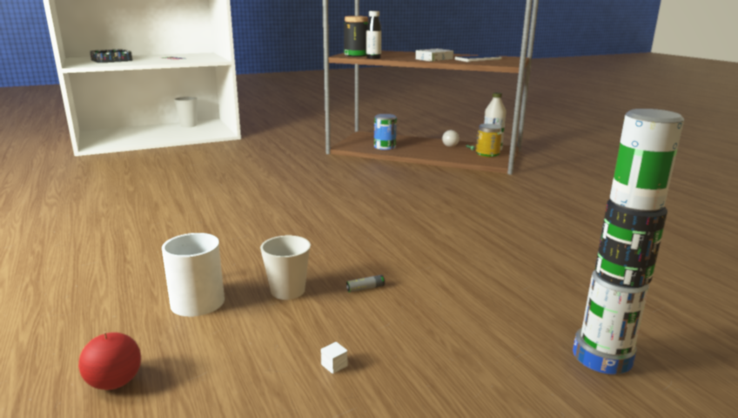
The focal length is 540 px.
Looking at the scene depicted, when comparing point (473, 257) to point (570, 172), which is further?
point (570, 172)

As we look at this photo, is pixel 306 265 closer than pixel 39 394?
No

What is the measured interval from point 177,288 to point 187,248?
0.289 ft

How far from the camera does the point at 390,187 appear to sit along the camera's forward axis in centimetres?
153.6

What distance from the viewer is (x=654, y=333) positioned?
892 millimetres

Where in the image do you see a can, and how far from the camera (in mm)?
[646,159], 674 mm

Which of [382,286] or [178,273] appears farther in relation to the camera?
[382,286]

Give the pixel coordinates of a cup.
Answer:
[286,268]

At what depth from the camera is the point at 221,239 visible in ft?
3.96

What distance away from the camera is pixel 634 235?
0.71 m

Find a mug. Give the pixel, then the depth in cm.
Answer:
[193, 273], 89.6 cm

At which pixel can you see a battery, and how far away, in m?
[365, 283], 1.001 m

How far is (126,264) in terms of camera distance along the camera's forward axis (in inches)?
43.16

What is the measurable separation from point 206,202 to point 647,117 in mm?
1077

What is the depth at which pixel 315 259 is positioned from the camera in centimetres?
112.5

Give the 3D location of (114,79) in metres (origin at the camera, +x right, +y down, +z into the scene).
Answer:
(-0.961, -0.488, 2.054)

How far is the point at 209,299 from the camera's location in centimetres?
92.7

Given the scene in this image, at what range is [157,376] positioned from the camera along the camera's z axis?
2.561ft

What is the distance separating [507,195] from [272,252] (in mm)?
746

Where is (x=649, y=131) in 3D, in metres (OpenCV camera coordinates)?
(0.341, -0.094, 0.662)

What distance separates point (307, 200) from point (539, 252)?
0.60 m
